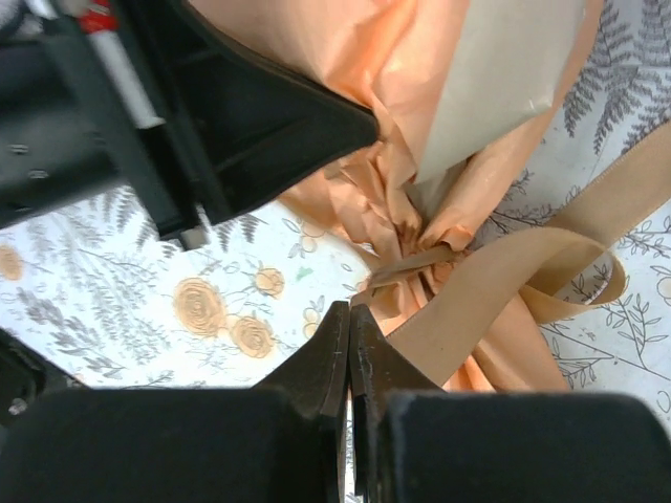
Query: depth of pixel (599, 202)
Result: Approximately 0.189 metres
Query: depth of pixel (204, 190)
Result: Approximately 0.173 metres
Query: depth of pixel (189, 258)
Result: Approximately 0.284 metres
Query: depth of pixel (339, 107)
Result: Approximately 0.188 metres
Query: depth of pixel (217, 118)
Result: Approximately 0.169 metres
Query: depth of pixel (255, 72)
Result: Approximately 0.166 metres
